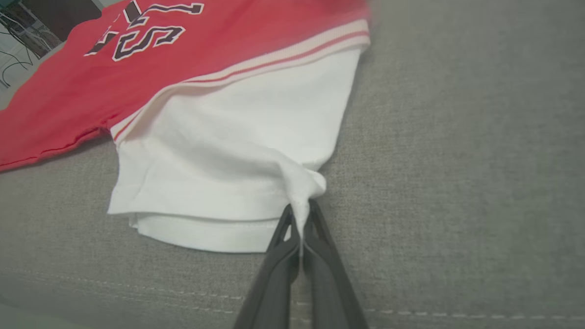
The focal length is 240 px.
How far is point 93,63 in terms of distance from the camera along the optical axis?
0.21 m

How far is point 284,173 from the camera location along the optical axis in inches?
3.79

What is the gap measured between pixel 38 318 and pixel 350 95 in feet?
0.76

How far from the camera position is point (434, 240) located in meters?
0.08

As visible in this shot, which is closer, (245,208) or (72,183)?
(245,208)

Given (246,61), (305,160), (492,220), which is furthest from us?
(246,61)

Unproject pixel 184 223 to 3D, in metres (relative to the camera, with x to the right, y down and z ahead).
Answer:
(-0.052, 0.029, 0.116)

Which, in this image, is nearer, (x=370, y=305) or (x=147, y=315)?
(x=370, y=305)

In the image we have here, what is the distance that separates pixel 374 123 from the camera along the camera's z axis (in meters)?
0.10

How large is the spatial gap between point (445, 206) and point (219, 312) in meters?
0.10

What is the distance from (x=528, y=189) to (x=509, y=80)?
4.5cm

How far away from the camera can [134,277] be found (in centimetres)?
12.2

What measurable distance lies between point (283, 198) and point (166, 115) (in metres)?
0.08

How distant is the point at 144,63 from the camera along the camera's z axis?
0.19m

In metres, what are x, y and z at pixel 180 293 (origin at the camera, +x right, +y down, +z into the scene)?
(-0.051, 0.059, 0.109)

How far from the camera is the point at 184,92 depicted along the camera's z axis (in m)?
0.14

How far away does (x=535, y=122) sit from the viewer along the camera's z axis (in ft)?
0.27

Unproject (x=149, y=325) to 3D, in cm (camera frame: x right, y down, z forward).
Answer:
(-6.8, 7.7, 11.2)

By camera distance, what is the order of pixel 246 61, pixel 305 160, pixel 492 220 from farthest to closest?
1. pixel 246 61
2. pixel 305 160
3. pixel 492 220

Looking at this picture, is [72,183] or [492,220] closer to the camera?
[492,220]

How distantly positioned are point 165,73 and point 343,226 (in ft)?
0.52

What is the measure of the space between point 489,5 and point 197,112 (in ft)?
0.50

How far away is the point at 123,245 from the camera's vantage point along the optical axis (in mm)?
129
